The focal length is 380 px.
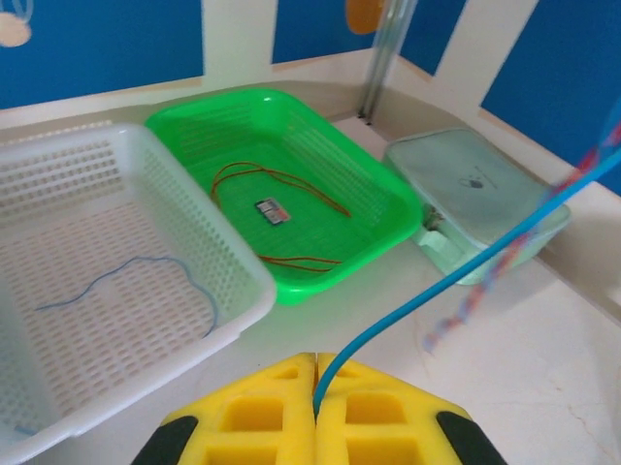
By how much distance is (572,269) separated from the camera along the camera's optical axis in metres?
0.665

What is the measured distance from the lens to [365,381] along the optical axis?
0.249 ft

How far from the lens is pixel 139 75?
529 mm

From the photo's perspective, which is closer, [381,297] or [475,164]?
[381,297]

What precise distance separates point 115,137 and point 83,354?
0.278 m

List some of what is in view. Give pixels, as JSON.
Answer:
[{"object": "blue wire", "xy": [485, 254]}]

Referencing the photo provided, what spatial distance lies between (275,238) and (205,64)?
0.290 m

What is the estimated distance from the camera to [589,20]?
1.739 feet

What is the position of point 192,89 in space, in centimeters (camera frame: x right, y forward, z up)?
(-18.6, 59.6, 22.4)

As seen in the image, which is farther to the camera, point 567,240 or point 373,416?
point 567,240

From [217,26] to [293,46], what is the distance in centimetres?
15.2

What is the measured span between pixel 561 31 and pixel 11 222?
80.4 centimetres

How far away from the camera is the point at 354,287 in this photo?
0.529 metres

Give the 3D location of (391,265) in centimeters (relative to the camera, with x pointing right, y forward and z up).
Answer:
(11.9, 56.7, -5.0)

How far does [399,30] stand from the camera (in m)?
0.753

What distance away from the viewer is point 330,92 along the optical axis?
0.799 meters

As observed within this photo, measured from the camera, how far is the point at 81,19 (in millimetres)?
444

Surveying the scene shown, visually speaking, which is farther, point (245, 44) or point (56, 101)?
point (245, 44)
